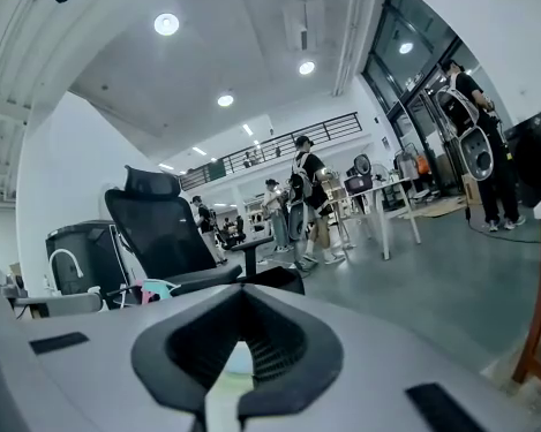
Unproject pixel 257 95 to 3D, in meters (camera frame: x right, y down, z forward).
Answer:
(-0.328, -3.981, 4.947)

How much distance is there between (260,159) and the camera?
5683 millimetres

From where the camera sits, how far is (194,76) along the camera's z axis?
3572 millimetres

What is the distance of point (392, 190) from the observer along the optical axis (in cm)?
450.7

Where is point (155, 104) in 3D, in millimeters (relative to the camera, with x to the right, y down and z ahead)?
(-3415, -3374, 3917)

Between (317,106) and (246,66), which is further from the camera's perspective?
(317,106)

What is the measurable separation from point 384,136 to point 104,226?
6273mm

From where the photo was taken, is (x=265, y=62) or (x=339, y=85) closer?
(x=265, y=62)

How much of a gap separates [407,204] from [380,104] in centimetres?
439.8

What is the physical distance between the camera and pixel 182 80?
353.3 centimetres

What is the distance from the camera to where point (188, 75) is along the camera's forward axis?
3464 millimetres

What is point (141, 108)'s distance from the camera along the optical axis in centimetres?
382.8

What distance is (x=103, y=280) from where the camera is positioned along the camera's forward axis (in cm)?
89.9

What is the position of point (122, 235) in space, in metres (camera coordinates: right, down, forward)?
(-0.531, 0.082, 0.501)

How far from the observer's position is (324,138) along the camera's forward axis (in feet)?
17.464

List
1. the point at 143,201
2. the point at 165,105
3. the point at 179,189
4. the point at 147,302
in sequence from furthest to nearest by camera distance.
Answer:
the point at 165,105, the point at 179,189, the point at 143,201, the point at 147,302

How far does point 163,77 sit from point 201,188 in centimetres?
373.8

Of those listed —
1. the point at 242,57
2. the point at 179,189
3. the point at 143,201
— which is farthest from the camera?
the point at 242,57

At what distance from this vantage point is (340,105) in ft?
16.989

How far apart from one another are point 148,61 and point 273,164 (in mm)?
4609

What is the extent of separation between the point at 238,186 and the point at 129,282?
15.814ft

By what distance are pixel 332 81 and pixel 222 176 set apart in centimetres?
511.9

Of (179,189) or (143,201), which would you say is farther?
(179,189)
